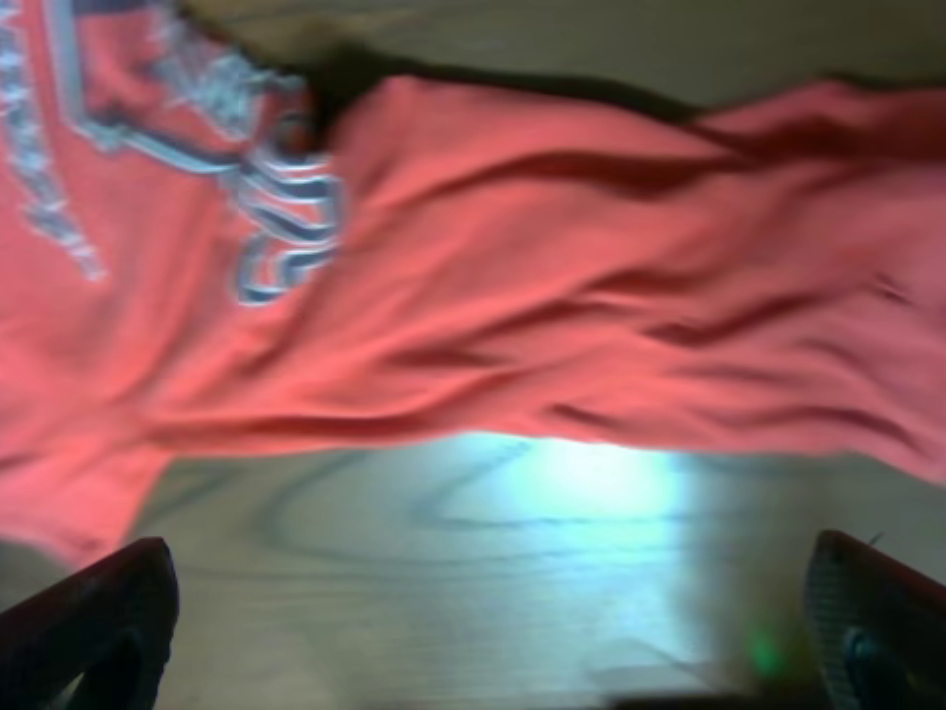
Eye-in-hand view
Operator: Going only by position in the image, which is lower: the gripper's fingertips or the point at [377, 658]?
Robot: the point at [377, 658]
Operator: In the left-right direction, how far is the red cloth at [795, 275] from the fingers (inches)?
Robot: 4.8 inches to the right
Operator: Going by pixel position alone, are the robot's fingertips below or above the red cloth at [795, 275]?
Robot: below
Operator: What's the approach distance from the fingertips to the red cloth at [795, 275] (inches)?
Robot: 6.8 inches
